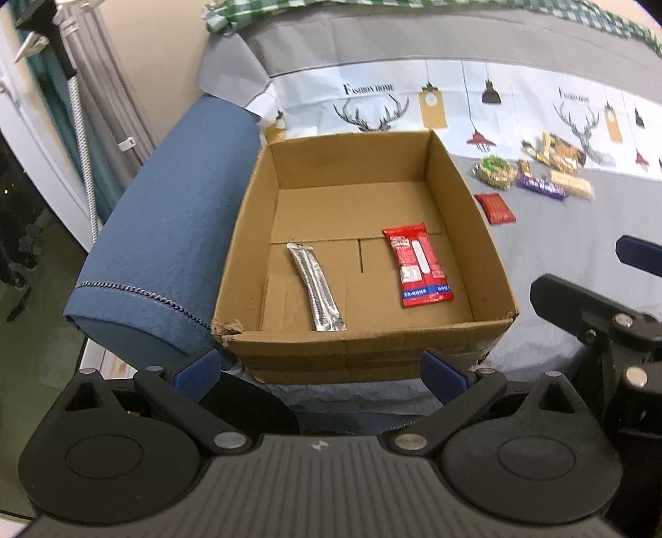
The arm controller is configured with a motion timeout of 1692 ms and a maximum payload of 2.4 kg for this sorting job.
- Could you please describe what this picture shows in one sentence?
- A black robotic gripper faces an open cardboard box holding two packets, with a blue cushioned armrest to its left and several small snack packages on a grey cloth to its right.
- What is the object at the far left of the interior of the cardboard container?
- A slim silver packet
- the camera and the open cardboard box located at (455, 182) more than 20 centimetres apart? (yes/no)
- yes
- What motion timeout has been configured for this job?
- The configured motion timeout is 1692 ms.
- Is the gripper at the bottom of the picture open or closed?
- The gripper is open.
